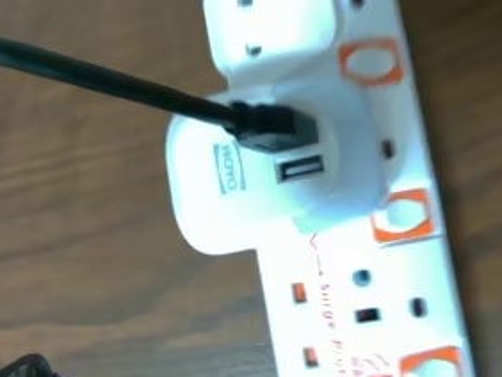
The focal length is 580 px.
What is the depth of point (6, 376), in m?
0.083
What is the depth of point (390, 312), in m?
0.192
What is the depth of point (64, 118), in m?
0.252
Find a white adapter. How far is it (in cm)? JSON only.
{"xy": [326, 205], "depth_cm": 16.6}
